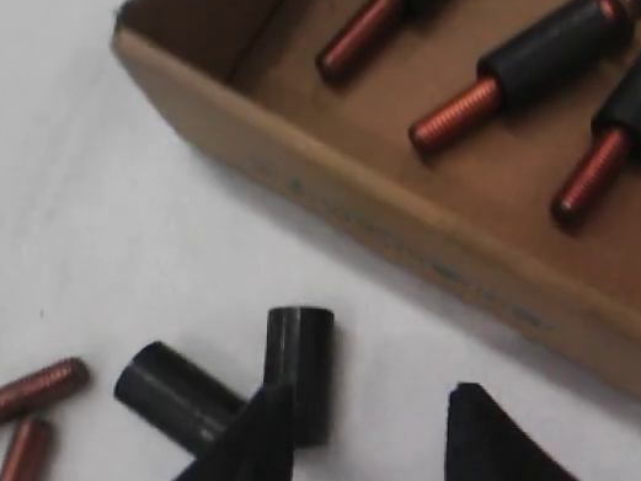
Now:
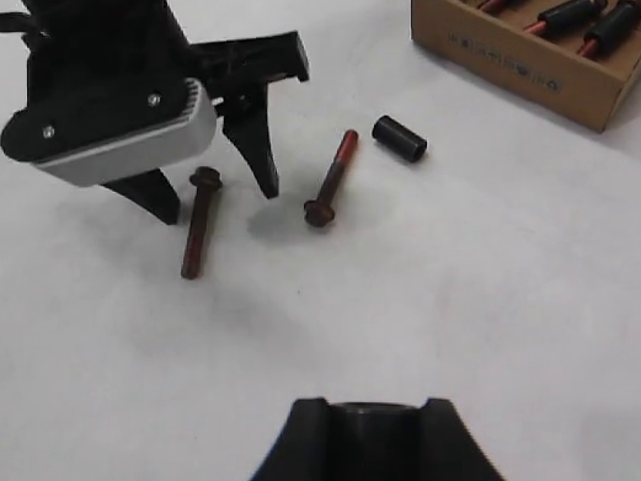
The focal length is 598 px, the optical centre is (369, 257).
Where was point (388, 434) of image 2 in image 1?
moved
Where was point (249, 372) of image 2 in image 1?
out of view
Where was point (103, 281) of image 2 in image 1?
out of view
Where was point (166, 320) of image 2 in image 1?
out of view
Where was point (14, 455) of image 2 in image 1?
out of view
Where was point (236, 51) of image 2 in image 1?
moved
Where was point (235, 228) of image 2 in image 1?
out of view
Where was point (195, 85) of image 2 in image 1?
moved
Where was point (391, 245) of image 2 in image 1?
out of view
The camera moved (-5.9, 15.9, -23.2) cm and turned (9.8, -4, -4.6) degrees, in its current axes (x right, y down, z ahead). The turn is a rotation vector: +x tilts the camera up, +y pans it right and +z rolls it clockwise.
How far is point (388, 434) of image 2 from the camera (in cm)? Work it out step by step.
Same point in image 1: it moved, so can't triangulate
Depth ≈ 10.5 cm
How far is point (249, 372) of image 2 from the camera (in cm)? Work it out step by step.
Same point in image 1: out of view, so can't triangulate
Depth ≈ 32.6 cm
